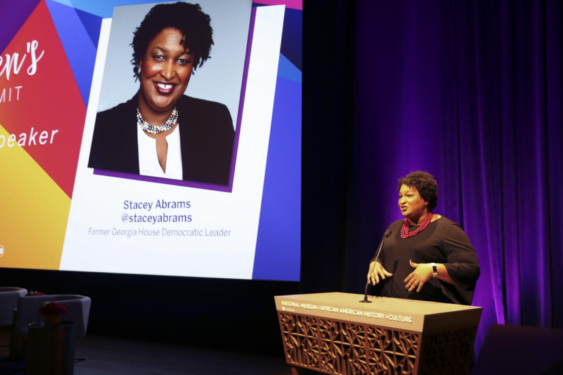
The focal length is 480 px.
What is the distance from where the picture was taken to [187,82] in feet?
12.6

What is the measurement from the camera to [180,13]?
3.94 m

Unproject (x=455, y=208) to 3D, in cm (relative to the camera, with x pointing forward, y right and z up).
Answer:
(304, 111, -13)

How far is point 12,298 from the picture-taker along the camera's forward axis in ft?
10.9

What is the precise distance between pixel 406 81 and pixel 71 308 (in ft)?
8.83

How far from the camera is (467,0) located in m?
3.10

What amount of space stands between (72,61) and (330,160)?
8.78ft

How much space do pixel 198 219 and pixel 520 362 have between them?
9.41 ft

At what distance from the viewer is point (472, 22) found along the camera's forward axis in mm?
3086

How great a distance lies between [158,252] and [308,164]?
4.61 ft

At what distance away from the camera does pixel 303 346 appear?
79.6 inches

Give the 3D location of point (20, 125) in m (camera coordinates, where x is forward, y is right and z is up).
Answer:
(4.66, -2.56, 0.60)

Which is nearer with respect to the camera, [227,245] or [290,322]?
[290,322]

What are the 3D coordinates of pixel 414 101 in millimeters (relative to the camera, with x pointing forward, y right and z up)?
(3322, 924, 601)

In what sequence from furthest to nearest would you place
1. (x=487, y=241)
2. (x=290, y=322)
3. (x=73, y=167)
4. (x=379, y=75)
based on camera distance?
(x=73, y=167)
(x=379, y=75)
(x=487, y=241)
(x=290, y=322)

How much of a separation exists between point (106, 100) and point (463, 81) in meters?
2.91

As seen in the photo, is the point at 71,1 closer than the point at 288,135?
No

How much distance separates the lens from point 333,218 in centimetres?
344

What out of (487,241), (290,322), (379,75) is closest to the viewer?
(290,322)

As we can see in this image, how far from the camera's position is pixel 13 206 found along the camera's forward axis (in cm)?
459

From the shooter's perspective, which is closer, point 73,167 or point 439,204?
point 439,204

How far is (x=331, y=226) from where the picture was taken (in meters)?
3.44

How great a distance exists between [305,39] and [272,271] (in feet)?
5.62
